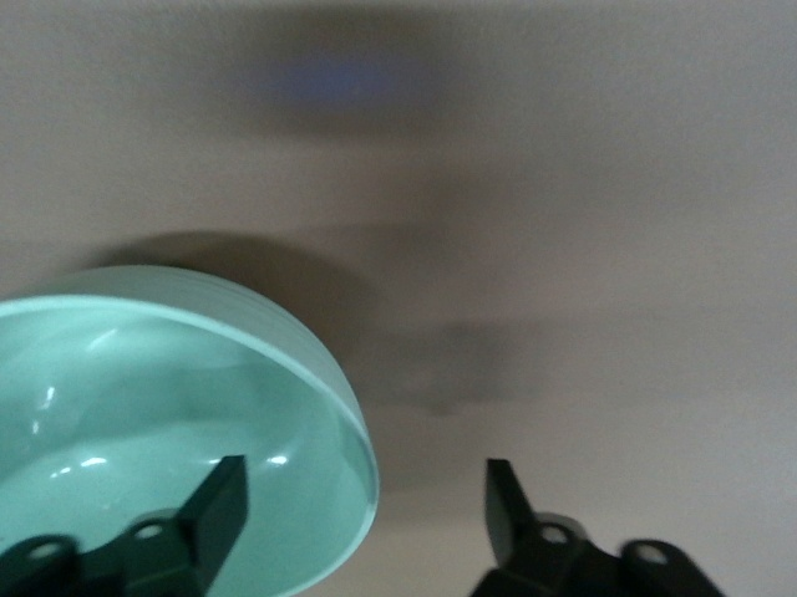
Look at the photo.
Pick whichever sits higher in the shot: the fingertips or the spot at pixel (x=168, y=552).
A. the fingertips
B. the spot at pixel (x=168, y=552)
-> A.
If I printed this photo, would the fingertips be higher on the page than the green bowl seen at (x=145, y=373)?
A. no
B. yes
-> A.
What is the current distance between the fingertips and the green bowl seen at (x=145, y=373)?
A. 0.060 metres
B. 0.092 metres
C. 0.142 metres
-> B.
